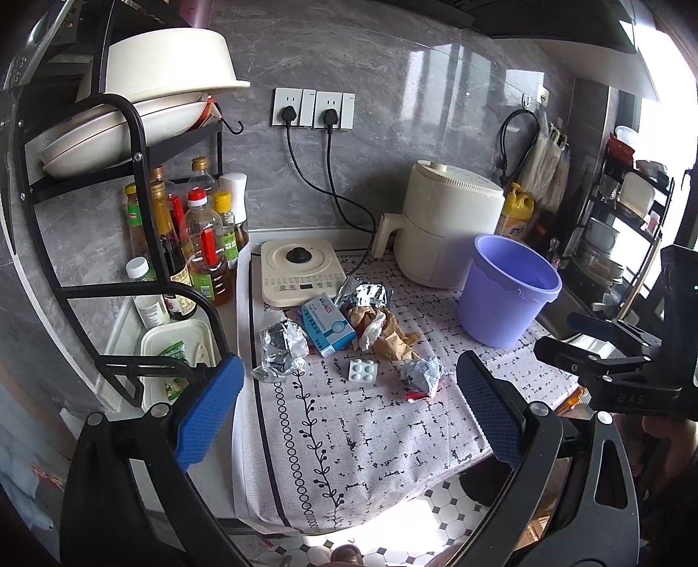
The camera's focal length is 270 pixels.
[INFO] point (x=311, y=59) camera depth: 0.419 m
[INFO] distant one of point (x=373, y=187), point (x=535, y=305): point (x=373, y=187)
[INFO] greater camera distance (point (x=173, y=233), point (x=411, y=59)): point (x=411, y=59)
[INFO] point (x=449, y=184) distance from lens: 0.462 m
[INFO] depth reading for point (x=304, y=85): 0.453 m
